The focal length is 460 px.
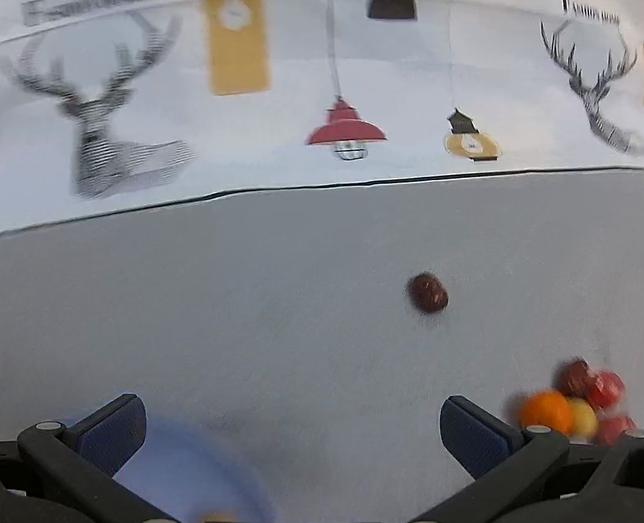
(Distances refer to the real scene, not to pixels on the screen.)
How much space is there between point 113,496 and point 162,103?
1.392 feet

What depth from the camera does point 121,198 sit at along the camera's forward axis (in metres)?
0.380

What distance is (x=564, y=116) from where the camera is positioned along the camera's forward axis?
498 millimetres

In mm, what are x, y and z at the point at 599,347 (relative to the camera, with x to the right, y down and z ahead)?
(229, 67, 319)

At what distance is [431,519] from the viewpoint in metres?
0.062

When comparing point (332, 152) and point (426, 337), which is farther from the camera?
point (332, 152)

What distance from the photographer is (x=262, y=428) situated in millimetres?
268

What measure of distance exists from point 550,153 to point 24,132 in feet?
1.886

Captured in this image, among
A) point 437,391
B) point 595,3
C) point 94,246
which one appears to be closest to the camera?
point 437,391

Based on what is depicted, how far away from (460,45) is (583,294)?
0.983 ft

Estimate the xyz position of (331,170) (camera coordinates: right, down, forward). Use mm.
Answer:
(9, -85, 419)

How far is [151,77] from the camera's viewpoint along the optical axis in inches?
16.09

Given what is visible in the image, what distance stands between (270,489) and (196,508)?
0.046 m

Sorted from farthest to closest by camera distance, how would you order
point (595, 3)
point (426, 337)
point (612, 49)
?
point (612, 49)
point (595, 3)
point (426, 337)

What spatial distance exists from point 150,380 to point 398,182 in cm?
27.7

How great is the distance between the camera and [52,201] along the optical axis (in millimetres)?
375

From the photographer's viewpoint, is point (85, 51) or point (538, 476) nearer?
point (538, 476)

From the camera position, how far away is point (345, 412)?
27.9cm

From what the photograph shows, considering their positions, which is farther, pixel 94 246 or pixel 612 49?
pixel 612 49

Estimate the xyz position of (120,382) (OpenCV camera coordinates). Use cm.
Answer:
(-13.6, 8.1, 27.7)

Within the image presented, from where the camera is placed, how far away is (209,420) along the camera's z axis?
10.58 inches

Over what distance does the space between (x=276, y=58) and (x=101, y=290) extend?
28.2cm

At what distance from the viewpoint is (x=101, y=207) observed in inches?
14.68
